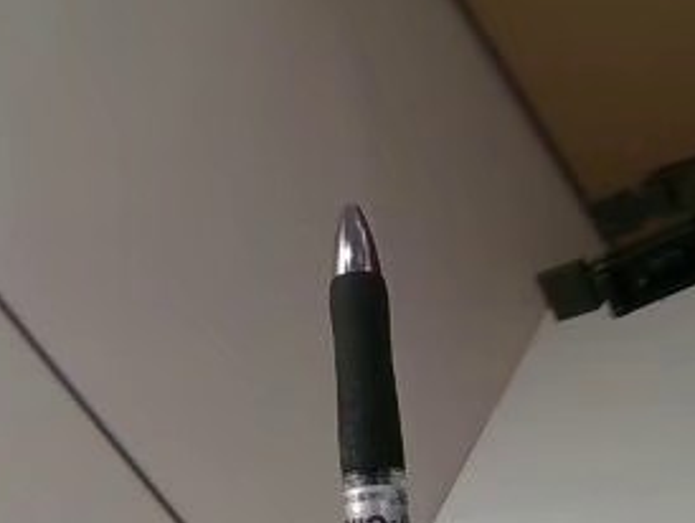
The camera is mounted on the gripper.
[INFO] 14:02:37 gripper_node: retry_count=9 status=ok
The held pen at (x=366, y=387) is how far from the camera, in cm? Leave out the unit.
17.8
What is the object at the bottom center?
A pen with a metallic tip
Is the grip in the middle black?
Yes, it's black.
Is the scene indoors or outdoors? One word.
Indoors
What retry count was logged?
9 retries
What depth would a depth sensor at the camera report for the surface at (x=308, y=13), in cm? Leave out the unit.
77.2
